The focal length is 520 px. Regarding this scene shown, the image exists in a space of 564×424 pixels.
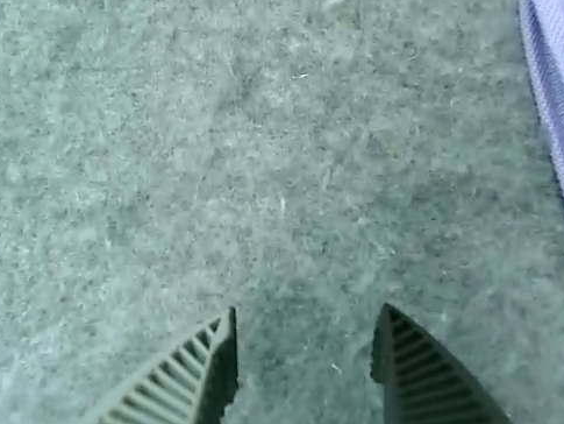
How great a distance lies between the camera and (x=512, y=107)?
0.171m

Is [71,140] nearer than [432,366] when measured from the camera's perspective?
No

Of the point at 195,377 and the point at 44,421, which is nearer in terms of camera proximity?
the point at 195,377

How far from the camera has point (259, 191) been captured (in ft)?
0.538

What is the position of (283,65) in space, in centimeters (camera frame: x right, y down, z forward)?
(0.0, -4.8, 17.8)

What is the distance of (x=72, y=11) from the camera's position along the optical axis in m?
0.185

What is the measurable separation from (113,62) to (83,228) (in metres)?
0.058

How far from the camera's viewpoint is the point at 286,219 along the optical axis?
16.1cm

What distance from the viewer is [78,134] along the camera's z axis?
0.171 m

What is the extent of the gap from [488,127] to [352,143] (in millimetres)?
43

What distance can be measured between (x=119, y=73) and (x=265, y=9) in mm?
54

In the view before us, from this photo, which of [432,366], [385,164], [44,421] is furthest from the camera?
[385,164]

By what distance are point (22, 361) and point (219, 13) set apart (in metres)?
0.128

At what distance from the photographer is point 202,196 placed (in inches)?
6.45

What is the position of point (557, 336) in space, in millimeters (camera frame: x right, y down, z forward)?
(78, 35, 148)

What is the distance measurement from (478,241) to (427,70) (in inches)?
2.33

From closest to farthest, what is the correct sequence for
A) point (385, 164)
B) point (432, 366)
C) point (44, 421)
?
point (432, 366) → point (44, 421) → point (385, 164)

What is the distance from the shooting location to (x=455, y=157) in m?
0.166

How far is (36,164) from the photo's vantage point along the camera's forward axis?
16.8 centimetres

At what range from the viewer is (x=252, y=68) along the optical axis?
0.178 meters

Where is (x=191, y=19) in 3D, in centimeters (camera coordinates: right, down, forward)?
(-3.1, -6.6, 18.4)
